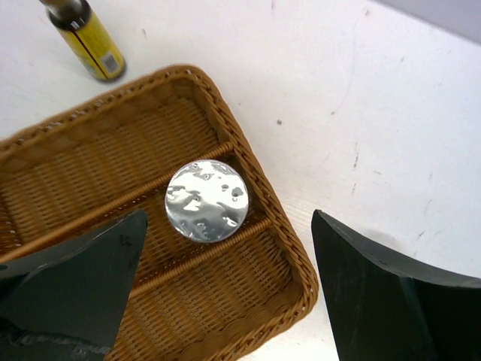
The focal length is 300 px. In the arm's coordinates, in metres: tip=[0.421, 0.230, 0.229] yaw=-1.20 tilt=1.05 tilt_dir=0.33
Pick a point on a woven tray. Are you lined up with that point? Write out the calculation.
Woven tray: at (101, 161)
Spot straight below the gripper: (225, 221)
Gap right in the image: about -0.142 m
Gap up in the image: about 0.071 m
Image right, in the arm's axes = (cos(yaw), sin(yaw)) = (cos(-1.20), sin(-1.20)) = (0.362, -0.932)
Image up, in the arm's axes = (-sin(yaw), cos(yaw)) = (0.932, 0.362)
Move = gap right * image right + gap up * image up = -0.142 * (0.362, -0.932) + 0.071 * (0.932, 0.362) = (0.015, 0.158) m
New position = tip + move = (0.421, 0.230) + (0.015, 0.158) = (0.436, 0.388) m
Distance to move = sqrt(0.015^2 + 0.158^2) = 0.159 m
Lined up (within 0.02 m)? 0.159 >= 0.02, so no
